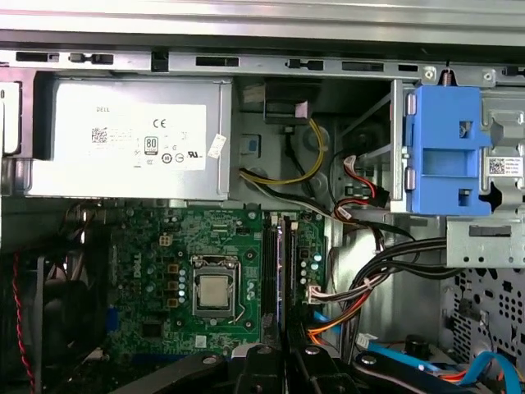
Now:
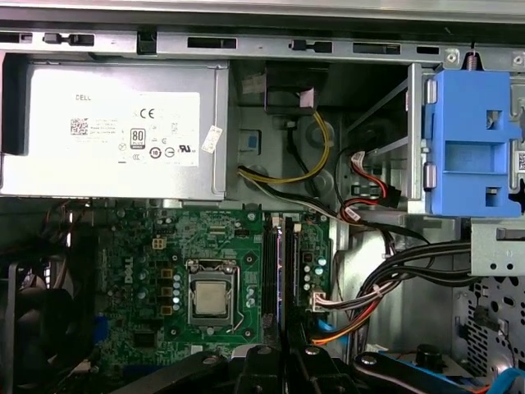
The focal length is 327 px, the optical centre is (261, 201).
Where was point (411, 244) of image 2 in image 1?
[399, 240]
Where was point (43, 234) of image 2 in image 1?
[61, 231]
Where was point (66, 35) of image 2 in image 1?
[89, 55]
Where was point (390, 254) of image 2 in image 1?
[380, 250]
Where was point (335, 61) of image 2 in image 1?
[326, 77]
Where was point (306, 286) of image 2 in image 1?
[302, 280]
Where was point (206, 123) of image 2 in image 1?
[211, 132]
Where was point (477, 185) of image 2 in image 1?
[451, 187]
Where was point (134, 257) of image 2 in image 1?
[143, 253]
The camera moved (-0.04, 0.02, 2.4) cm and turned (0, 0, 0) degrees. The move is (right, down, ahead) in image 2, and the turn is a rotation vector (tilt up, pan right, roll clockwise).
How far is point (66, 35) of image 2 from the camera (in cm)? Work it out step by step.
In image 1: (89, 55)
Lens distortion: small
Without the rotation = (89, 55) rotated by (0, 0, 0) degrees = (89, 55)
Parallax in x = 89 - 66 = 23 px
Pixels from centre = 89 - 261 = -172 px
Depth = (focal length * move right - pixels from centre * move ahead) / parallax = (327 * (-0.04) - (-172) * 2.4) / 23 = (-13.08 - (-412.8)) / 23 = 399.72 / 23 = 17.4 cm
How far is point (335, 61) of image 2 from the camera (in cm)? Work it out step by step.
In image 1: (326, 77)
Lens distortion: small
Without the rotation = (326, 77) rotated by (0, 0, 0) degrees = (326, 77)
Parallax in y = 77 - 61 = 16 px
Pixels from centre = 77 - 201 = -124 px
Depth = (focal length * move down - pixels from centre * move ahead) / parallax = (327 * 0.02 - (-124) * 2.4) / 16 = (6.54 - (-297.6)) / 16 = 304.14 / 16 = 19.0 cm
